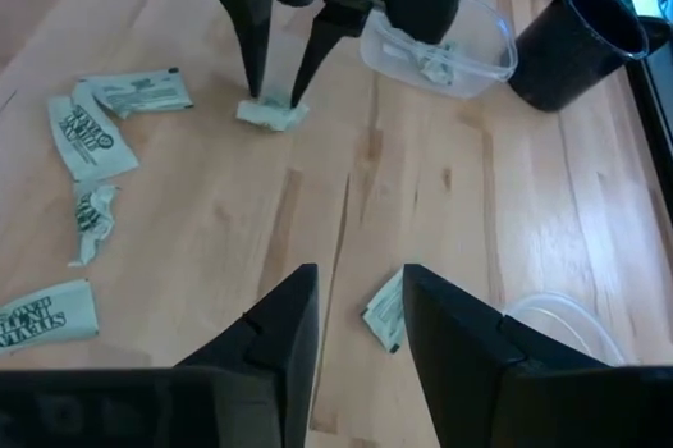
### How wide is the packet at [97, 155] from the gripper's point of view? (Unit: cm)
3.2 cm

### distance camera the black cup
(Unit: cm)
35.6 cm

### For this image, determine the depth of the packet at [97, 155]. (Unit: cm)
23.7 cm

